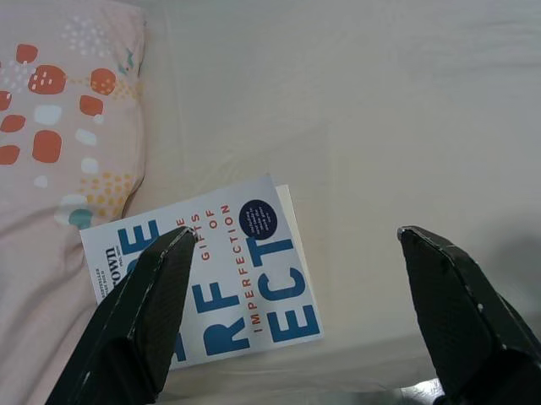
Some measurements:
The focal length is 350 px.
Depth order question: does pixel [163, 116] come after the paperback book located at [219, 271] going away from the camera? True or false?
True
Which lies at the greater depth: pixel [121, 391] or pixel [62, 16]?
Pixel [62, 16]
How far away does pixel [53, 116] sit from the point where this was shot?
Approx. 0.351 meters
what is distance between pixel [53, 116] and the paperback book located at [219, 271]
Approx. 0.238 meters
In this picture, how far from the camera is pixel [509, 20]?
Approx. 0.382 meters
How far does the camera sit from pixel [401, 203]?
Approx. 0.321 meters
